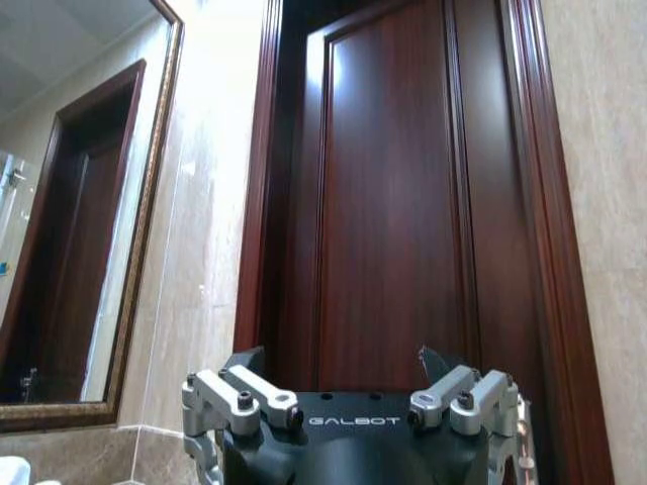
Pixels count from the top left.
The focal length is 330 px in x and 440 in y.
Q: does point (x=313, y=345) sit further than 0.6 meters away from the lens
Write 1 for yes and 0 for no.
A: 1
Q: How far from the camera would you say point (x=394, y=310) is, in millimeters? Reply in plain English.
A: Looking through the camera, point (x=394, y=310) is about 794 millimeters away.
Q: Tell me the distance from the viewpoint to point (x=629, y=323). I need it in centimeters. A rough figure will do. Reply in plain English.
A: The distance from the camera to point (x=629, y=323) is 51 centimeters.
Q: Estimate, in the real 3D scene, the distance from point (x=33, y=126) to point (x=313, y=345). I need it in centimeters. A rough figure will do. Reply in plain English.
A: Straight-line distance, point (x=33, y=126) to point (x=313, y=345): 184 centimeters.
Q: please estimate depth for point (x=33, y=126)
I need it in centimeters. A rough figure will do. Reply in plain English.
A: Point (x=33, y=126) sits 171 centimeters from the camera.
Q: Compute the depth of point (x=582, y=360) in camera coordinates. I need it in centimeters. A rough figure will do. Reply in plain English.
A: The range from the camera to point (x=582, y=360) is 52 centimeters.
